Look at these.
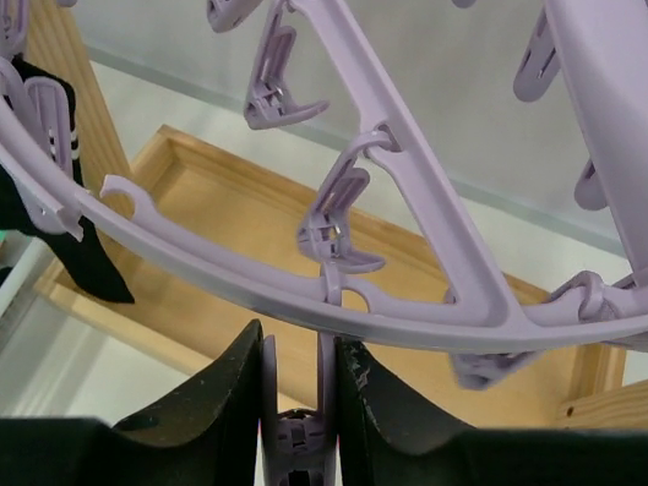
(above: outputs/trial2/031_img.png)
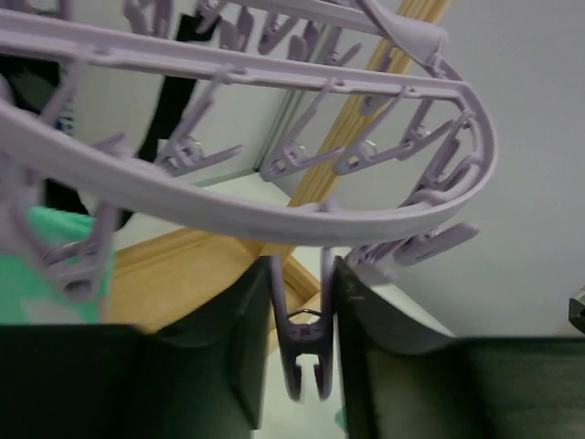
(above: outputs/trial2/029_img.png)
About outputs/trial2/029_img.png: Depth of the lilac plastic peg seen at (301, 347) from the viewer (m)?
0.121
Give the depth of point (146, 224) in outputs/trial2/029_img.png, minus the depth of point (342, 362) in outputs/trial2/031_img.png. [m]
0.510
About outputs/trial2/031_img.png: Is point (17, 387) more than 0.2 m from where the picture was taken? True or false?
true
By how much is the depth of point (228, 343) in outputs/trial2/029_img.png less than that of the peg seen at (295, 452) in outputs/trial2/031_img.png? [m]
0.049
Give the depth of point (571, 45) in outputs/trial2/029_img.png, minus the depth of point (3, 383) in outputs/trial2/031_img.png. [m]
0.119
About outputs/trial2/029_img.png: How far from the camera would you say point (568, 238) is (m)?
0.647
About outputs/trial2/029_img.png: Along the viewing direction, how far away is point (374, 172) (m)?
0.808
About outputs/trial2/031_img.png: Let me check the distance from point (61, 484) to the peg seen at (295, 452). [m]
0.094
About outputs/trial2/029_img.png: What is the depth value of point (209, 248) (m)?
0.634
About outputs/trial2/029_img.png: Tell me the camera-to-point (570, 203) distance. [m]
0.631
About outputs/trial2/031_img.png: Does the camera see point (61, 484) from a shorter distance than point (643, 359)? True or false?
true
